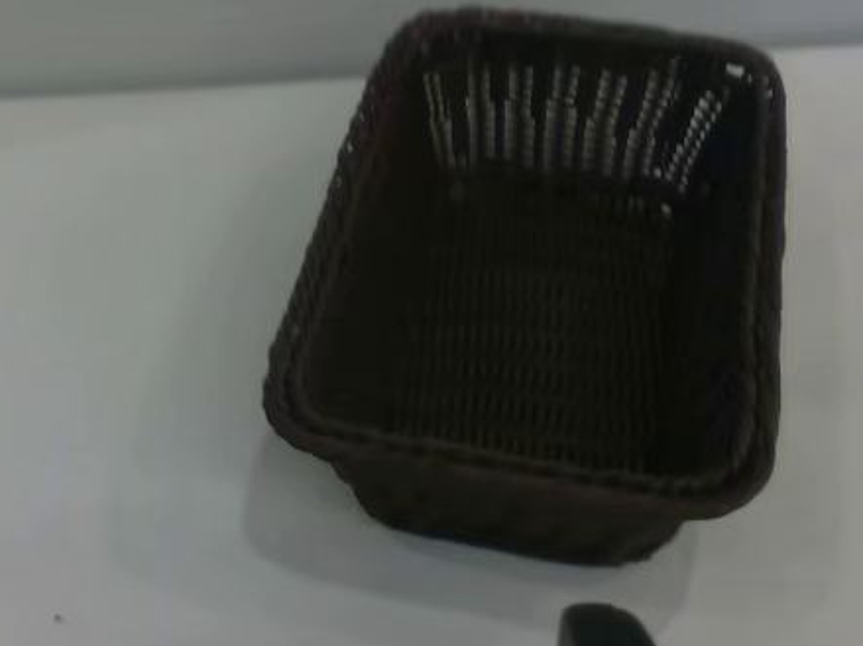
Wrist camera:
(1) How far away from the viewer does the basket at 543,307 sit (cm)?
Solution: 61.4 cm
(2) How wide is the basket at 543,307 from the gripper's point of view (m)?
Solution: 0.198 m
